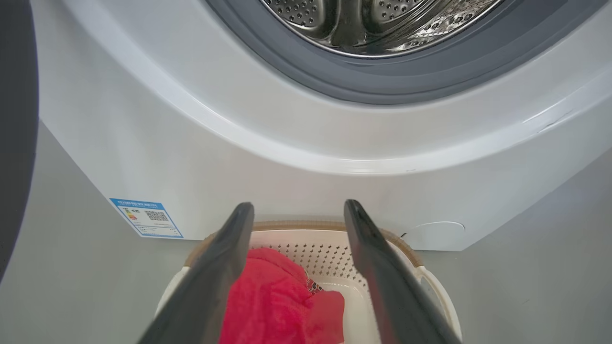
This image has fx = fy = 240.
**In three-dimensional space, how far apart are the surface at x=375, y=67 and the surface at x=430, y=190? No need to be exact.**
About 18 centimeters.

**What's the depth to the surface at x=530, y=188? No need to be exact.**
About 30 centimeters.

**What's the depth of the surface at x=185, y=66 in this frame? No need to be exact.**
About 19 centimeters.

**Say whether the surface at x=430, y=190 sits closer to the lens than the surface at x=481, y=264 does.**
Yes.

